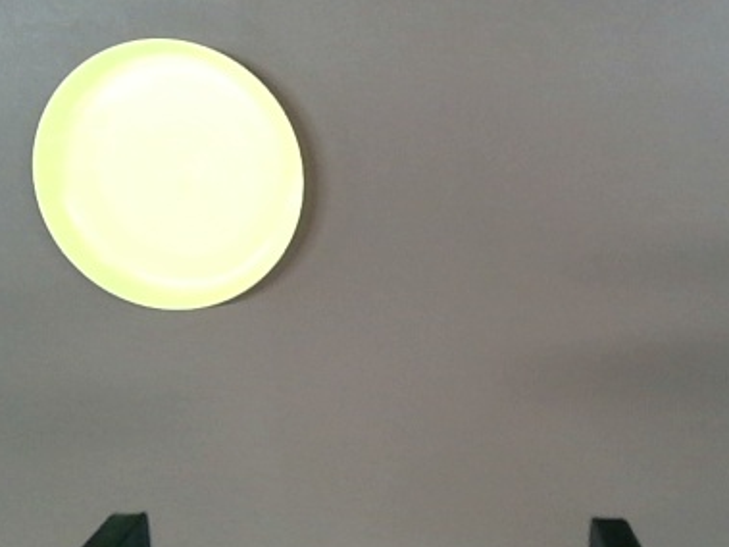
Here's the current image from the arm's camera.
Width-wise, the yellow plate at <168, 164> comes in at 19 cm.
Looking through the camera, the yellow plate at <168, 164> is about 52 cm away.
